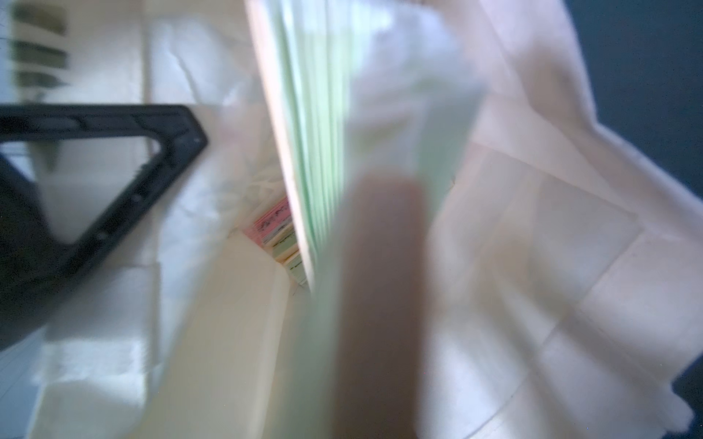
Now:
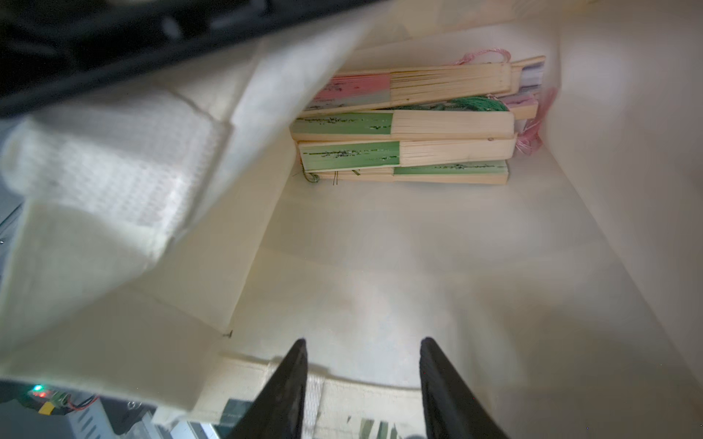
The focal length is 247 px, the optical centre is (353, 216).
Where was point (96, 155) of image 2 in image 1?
moved
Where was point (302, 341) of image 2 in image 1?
moved
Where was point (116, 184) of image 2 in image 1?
moved
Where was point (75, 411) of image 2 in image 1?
out of view
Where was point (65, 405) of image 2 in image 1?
out of view
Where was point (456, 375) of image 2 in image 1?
moved
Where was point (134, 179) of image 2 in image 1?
moved
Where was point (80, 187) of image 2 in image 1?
moved
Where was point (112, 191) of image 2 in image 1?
moved
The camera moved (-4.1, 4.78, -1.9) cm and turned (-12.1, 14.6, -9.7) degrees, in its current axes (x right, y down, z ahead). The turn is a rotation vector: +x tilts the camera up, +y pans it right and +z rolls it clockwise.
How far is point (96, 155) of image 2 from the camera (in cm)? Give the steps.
In image 1: it moved, so can't triangulate
Depth by eye ≈ 5.5 cm
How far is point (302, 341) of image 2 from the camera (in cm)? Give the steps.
In image 1: it moved, so can't triangulate
Depth by eye ≈ 10.2 cm
